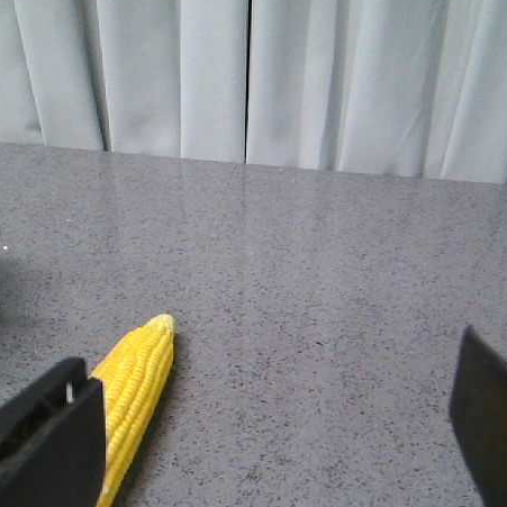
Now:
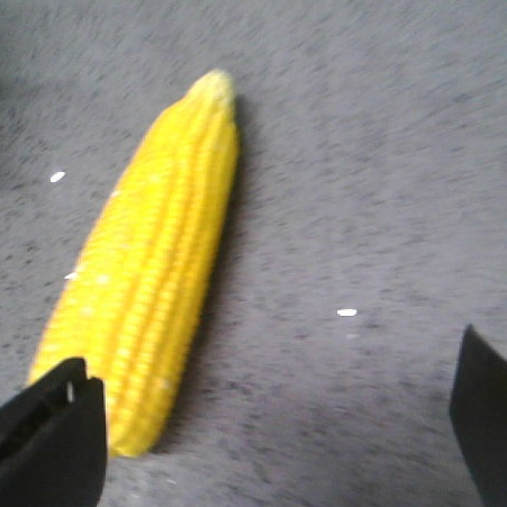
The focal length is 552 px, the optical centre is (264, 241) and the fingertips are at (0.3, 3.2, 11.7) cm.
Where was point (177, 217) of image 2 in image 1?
[131, 388]
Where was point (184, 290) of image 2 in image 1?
[129, 435]
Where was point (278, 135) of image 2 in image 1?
[200, 358]
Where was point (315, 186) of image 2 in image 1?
[222, 389]
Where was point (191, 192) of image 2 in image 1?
[142, 376]
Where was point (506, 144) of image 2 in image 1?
[343, 371]
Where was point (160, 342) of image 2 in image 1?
[109, 462]
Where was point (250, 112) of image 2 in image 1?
[183, 344]
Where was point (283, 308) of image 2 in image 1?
[191, 465]
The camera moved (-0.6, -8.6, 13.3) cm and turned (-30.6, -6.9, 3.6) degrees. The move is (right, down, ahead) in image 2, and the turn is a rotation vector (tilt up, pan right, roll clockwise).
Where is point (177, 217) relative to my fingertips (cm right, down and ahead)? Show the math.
Same point in image 1: (131, 388)
Lens distortion: small
Without the rotation = (131, 388) rotated by (30.6, 6.9, -3.6) degrees = (201, 92)
Parallax in y = 92 - 217 = -125 px
Pixels from centre = 92 - 241 = -149 px
Depth = (focal length * move down - pixels from centre * move ahead) / parallax = (552 * (-8.6) - (-149) * 13.3) / (-125) = (-4747.2 - (-1981.7)) / (-125) = -2765.5 / (-125) = 22.1 cm
Right of the camera = (x - centre x) * depth / focal length = (177 - 264) * 22.1 / 552 = -3.5 cm
Down from the camera = (y - centre y) * depth / focal length = (217 - 241) * 22.1 / 552 = -1.0 cm
Offset = (right, down, depth) - fingertips = (-3.5, -1.0, 22.1) - (0.3, 3.2, 11.7) = (-3.8, -4.2, 10.4) cm
Between the fingers? no
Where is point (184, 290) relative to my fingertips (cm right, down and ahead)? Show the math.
Same point in image 1: (129, 435)
Lens distortion: small
Without the rotation = (129, 435) rotated by (30.6, 6.9, -3.6) degrees = (206, 136)
Parallax in y = 136 - 290 = -154 px
Pixels from centre = 136 - 241 = -105 px
Depth = (focal length * move down - pixels from centre * move ahead) / parallax = (552 * (-8.6) - (-105) * 13.3) / (-154) = (-4747.2 - (-1396.5)) / (-154) = -3350.7 / (-154) = 21.8 cm
Right of the camera = (x - centre x) * depth / focal length = (184 - 264) * 21.8 / 552 = -3.2 cm
Down from the camera = (y - centre y) * depth / focal length = (290 - 241) * 21.8 / 552 = 1.9 cm
Offset = (right, down, depth) - fingertips = (-3.2, 1.9, 21.8) - (0.3, 3.2, 11.7) = (-3.5, -1.3, 10.1) cm
Between the fingers? no
